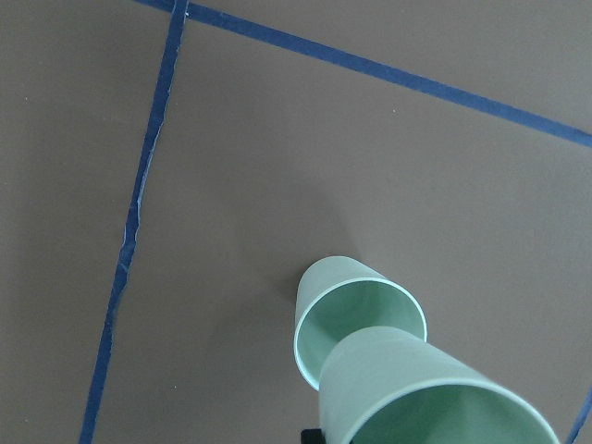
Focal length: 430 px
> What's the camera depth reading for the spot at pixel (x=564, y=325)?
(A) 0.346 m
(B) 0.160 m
A
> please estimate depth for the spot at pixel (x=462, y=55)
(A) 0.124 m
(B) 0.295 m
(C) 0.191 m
B
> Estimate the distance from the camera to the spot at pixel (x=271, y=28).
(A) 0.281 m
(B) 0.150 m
A
